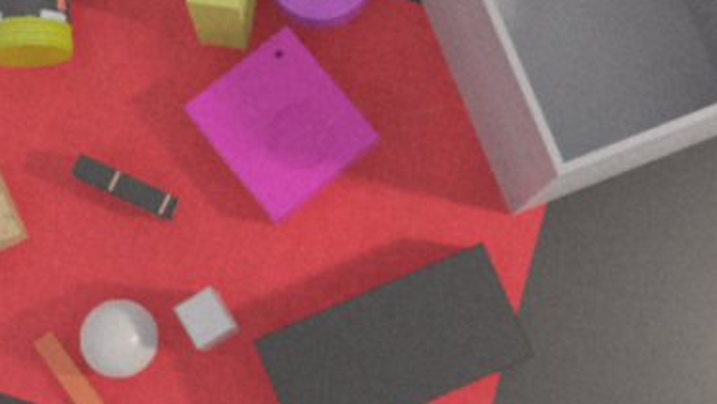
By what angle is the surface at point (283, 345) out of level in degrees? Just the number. 0
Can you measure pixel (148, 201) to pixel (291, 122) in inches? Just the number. 3.4
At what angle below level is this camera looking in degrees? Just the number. 82
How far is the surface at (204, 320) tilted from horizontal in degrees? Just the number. 0
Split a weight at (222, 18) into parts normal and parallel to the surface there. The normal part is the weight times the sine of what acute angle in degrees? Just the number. 0
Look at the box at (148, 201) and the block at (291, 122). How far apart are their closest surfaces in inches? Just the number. 1.3
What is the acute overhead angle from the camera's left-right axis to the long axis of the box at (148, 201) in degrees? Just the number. 24
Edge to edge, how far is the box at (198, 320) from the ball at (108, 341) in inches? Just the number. 0.6
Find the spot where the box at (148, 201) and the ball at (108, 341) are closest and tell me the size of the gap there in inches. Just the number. 1.9
